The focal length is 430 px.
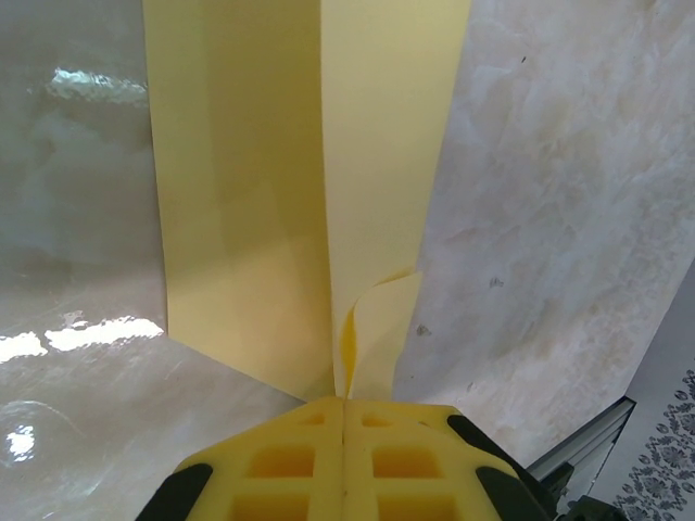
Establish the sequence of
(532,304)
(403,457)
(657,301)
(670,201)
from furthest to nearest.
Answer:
(657,301) > (670,201) > (532,304) > (403,457)

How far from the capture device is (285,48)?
0.338 feet

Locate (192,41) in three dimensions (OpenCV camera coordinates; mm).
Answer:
(-32, -48, 91)

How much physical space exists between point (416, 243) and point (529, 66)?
8.3 centimetres

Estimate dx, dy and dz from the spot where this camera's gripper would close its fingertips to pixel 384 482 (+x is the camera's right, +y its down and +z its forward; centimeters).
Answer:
(0.5, -0.3, -3.3)

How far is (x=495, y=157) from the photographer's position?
0.579 ft

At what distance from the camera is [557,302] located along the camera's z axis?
28.4 cm

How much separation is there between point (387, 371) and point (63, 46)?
157mm

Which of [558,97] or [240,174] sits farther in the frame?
[558,97]

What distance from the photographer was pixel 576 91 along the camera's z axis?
0.19 meters

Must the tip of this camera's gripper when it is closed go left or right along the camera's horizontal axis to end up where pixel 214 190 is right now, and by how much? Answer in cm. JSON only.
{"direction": "left", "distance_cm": 3.2}

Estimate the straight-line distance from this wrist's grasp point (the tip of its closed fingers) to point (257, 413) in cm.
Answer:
6.6

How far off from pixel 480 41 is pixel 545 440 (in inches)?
15.42

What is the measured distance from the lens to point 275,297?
132 millimetres

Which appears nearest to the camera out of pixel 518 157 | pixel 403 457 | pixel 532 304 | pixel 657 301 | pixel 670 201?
pixel 403 457

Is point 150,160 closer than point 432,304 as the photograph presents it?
Yes

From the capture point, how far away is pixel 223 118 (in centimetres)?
10.1

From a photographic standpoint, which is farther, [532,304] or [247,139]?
[532,304]

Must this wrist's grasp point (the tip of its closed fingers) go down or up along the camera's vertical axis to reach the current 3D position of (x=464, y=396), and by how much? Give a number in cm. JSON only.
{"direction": "down", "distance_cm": 4.4}

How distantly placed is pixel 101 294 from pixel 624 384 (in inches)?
24.88

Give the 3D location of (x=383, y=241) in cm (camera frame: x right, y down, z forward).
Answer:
(1.5, -0.8, 15.2)

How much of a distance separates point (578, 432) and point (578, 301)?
0.891 feet

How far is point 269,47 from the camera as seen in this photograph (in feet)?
0.33

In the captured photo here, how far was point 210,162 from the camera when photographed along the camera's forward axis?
103 millimetres

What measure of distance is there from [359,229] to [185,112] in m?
0.07

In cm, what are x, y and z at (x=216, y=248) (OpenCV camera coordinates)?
(-3.3, -0.4, 11.3)

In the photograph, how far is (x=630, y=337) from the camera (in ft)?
1.49
